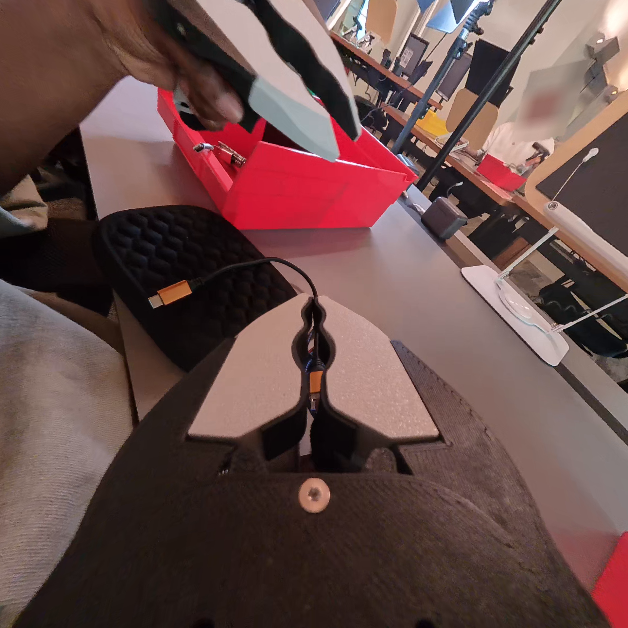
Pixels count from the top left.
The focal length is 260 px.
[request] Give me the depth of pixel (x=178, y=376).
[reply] About 0.181 m.
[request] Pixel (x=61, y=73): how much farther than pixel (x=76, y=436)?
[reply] About 0.043 m.
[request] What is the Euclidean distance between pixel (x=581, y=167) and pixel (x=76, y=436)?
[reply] About 0.672 m.
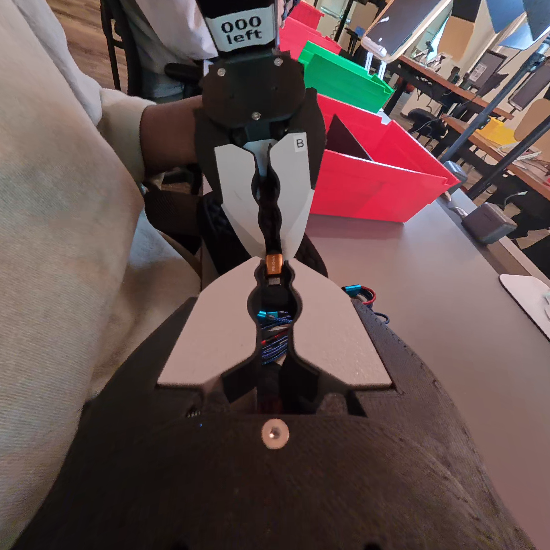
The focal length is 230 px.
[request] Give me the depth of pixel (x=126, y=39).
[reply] About 0.650 m.
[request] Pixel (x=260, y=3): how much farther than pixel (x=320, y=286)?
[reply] About 0.021 m.
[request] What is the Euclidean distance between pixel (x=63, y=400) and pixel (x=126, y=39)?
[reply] About 0.956 m.
